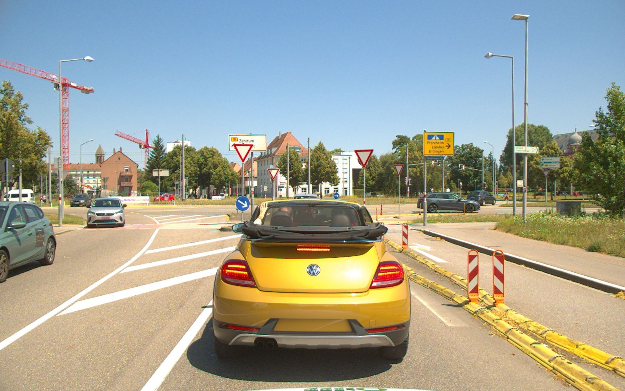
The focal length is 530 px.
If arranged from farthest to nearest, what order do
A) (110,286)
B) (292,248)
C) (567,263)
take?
(567,263)
(110,286)
(292,248)

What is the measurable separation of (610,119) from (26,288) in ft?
77.4

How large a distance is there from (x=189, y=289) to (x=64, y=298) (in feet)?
6.01

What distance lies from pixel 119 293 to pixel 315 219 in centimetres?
412

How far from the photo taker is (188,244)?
16156 millimetres

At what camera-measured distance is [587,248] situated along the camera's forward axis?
44.4ft

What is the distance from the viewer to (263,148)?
25.6 m

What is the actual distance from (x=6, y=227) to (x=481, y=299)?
8959mm

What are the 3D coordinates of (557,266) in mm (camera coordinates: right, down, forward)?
(4879, 1439, 10695)

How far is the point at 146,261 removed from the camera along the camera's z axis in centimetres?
1222

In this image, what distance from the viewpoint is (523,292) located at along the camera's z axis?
8324 millimetres

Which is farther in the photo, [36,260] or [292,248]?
[36,260]

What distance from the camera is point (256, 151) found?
25512 mm

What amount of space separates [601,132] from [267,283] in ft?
79.5

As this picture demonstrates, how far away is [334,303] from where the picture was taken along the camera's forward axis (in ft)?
13.6

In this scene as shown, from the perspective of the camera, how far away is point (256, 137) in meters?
25.5

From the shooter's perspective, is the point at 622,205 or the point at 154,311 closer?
the point at 154,311

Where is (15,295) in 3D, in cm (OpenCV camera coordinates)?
(-482, 156, 838)

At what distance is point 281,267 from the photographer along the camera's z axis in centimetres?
440

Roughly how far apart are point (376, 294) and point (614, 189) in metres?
23.7

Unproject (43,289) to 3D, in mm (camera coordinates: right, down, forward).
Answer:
(-4628, 1563, 8864)

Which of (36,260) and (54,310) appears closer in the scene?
(54,310)

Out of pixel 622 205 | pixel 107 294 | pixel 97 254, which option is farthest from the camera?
pixel 622 205
